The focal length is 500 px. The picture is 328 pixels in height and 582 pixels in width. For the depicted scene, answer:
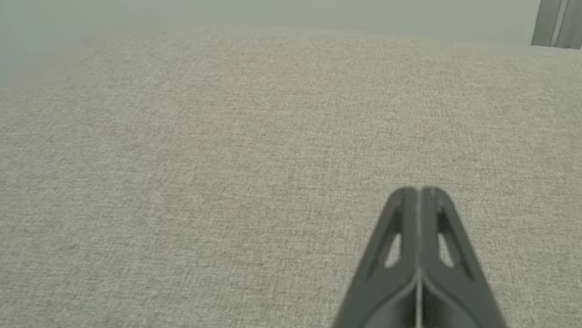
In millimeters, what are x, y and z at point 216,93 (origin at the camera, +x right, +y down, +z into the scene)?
(-49, -49, 367)

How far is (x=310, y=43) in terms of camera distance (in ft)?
1.451

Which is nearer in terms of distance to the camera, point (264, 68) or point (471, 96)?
point (471, 96)

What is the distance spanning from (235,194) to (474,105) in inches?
6.73

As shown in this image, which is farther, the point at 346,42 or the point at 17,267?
the point at 346,42

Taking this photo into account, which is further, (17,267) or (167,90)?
(167,90)

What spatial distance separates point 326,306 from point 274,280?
28 mm

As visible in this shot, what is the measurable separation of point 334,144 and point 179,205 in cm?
9.4

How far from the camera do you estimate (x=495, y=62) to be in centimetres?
38.7

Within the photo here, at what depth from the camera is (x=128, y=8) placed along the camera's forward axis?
0.841m

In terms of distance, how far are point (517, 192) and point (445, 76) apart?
0.142 meters

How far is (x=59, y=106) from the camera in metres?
0.376

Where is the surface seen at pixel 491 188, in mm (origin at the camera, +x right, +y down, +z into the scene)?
(110, 13, 256)

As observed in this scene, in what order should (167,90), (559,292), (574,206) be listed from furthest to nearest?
(167,90), (574,206), (559,292)

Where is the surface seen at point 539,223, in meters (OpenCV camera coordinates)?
(0.126, 0.030, 0.232)

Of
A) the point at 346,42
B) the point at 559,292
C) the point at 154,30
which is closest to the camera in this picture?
the point at 559,292

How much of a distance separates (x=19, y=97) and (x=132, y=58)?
3.26 inches

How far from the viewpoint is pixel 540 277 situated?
20.8 centimetres

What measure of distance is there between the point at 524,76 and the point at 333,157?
18.5 centimetres

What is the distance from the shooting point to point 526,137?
0.290 meters

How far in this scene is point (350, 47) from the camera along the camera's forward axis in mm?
430

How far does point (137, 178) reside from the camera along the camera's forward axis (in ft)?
0.974

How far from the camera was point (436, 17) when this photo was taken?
0.728 metres
